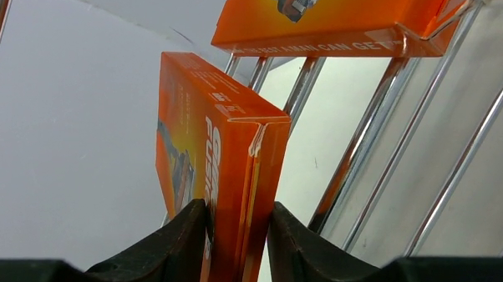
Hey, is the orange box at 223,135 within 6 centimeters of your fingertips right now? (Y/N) Y
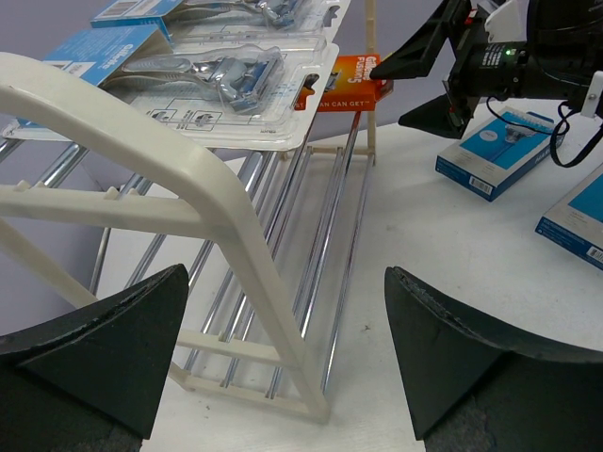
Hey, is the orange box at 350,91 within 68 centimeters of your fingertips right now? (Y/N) Y
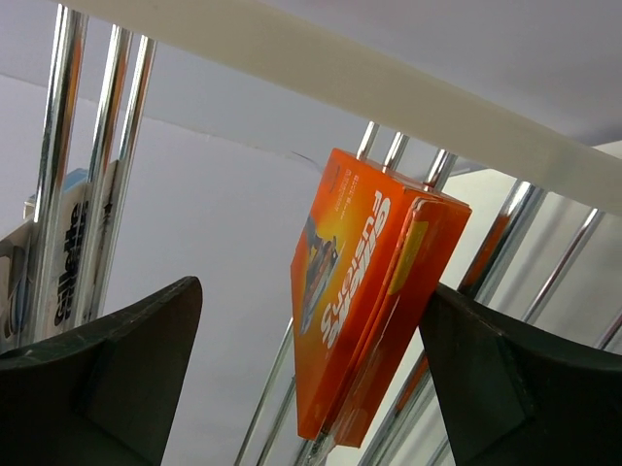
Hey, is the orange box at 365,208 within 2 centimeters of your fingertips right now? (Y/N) N
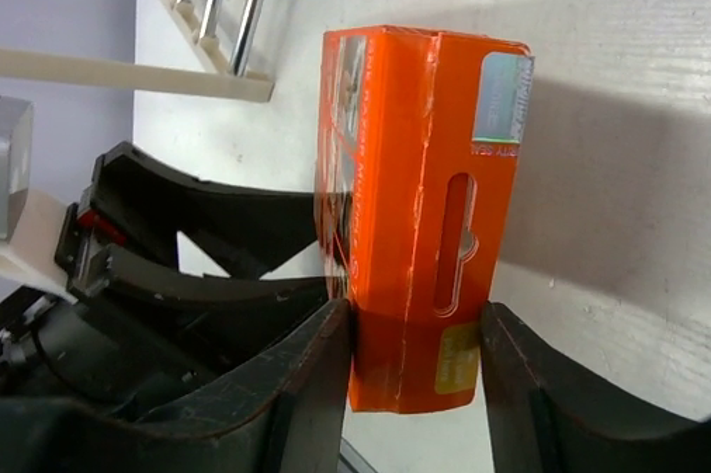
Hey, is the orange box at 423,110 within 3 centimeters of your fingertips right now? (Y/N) N
